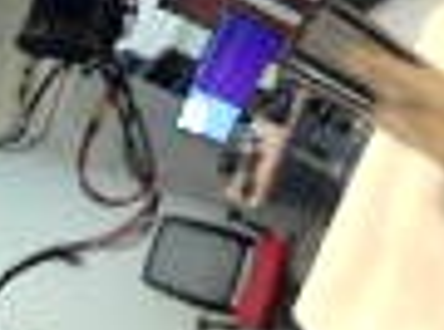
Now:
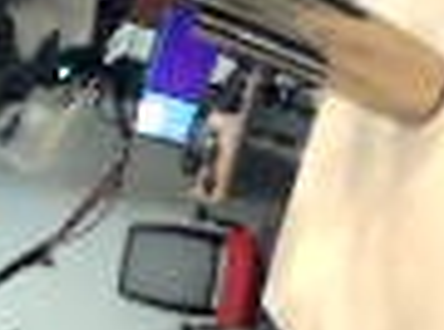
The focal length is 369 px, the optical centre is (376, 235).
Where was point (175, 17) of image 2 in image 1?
[230, 20]
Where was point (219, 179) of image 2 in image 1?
[257, 186]
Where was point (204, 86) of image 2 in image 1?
[252, 90]
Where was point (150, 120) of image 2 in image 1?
[193, 117]
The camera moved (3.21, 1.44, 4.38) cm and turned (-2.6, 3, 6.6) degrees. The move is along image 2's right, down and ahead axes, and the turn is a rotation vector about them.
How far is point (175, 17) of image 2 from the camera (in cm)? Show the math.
In image 1: (230, 20)
Lens distortion: too large to triangulate
Estimated depth ≈ 146.5 cm
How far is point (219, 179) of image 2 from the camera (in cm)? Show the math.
In image 1: (257, 186)
Lens distortion: too large to triangulate
Estimated depth ≈ 128.6 cm
